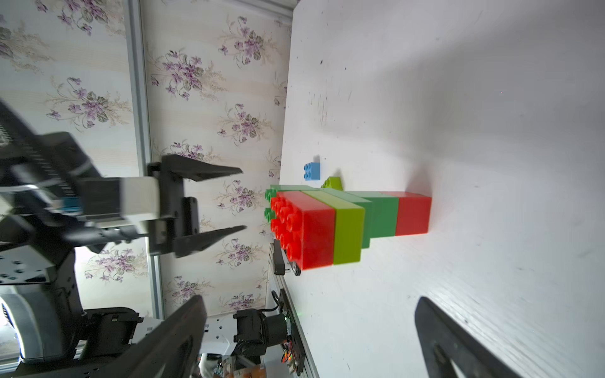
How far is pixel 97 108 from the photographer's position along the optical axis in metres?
0.56

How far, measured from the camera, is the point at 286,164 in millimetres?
622

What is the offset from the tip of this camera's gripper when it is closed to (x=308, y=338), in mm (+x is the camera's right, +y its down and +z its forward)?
(7, 252, 362)

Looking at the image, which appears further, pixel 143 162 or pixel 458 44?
pixel 143 162

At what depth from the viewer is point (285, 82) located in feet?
2.26

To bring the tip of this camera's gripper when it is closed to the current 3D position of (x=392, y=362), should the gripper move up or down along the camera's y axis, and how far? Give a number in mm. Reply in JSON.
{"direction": "down", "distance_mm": 128}

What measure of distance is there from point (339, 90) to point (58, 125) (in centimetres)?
71.1

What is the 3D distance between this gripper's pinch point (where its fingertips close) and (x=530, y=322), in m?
0.14

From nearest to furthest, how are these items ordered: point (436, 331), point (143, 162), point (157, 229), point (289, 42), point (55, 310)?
point (436, 331)
point (157, 229)
point (55, 310)
point (143, 162)
point (289, 42)

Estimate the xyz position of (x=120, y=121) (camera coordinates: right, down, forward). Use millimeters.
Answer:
(-504, -168, 577)

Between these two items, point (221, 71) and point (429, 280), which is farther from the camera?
point (221, 71)

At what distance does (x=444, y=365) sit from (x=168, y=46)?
769 mm

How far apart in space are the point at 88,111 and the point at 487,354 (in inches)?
32.33

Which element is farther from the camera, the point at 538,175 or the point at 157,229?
the point at 157,229

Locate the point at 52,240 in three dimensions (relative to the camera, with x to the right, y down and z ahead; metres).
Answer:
(-0.298, 0.058, 0.251)

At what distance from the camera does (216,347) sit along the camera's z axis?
1.486 ft

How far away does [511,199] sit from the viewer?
0.14 meters

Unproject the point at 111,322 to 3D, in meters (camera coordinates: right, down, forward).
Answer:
(-0.351, 0.227, 0.383)

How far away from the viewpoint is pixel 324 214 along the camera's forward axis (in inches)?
4.72

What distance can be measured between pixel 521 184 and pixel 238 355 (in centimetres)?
56.7

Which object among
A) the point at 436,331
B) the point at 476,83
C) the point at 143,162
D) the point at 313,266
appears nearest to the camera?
the point at 436,331

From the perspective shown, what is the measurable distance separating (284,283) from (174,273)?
0.41m

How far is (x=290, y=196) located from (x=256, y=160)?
600 millimetres

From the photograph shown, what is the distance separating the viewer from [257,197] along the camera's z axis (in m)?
0.76

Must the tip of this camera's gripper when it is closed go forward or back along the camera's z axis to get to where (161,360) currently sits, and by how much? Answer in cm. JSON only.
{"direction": "back", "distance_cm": 2.3}

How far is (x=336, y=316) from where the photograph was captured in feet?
1.14

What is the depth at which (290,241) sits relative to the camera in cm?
12.9
